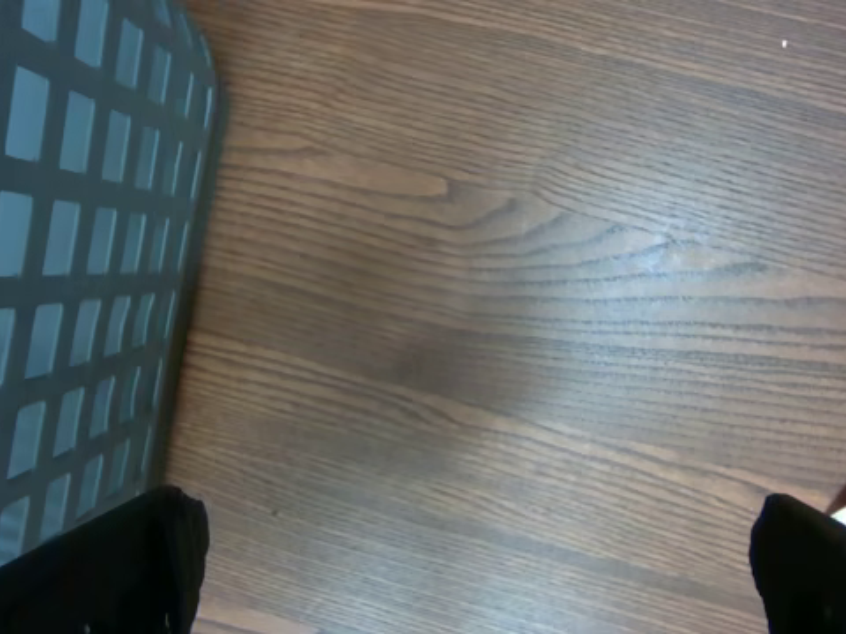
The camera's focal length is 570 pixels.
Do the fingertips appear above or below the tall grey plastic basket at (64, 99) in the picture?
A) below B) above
A
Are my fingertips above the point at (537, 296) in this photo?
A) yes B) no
B
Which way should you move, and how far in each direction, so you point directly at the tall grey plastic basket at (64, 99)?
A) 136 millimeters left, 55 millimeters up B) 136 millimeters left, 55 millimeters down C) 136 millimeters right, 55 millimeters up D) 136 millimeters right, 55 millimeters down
A
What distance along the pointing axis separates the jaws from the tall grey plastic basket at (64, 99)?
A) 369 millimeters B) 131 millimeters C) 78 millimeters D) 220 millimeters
B
